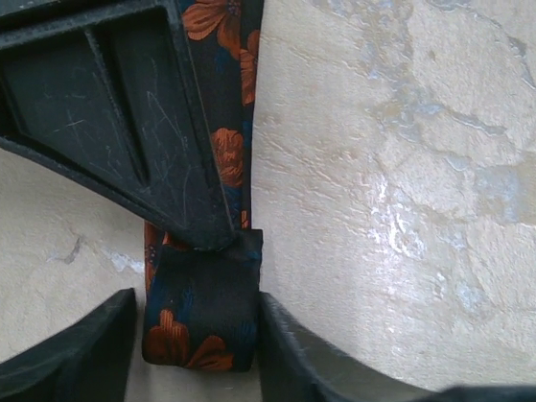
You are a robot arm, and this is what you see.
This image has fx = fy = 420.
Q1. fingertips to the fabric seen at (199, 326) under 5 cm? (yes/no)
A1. Yes

